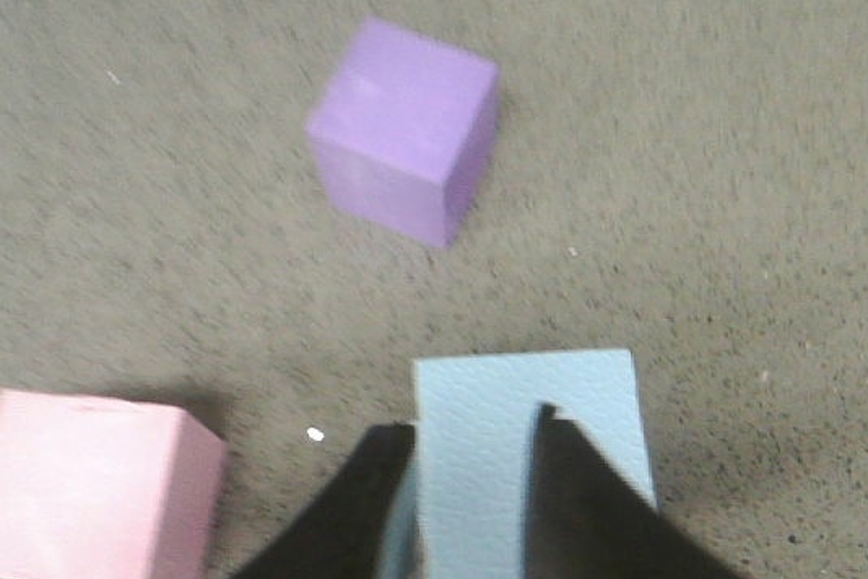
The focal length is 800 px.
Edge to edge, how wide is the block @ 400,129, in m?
0.077m
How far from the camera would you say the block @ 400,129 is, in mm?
312mm
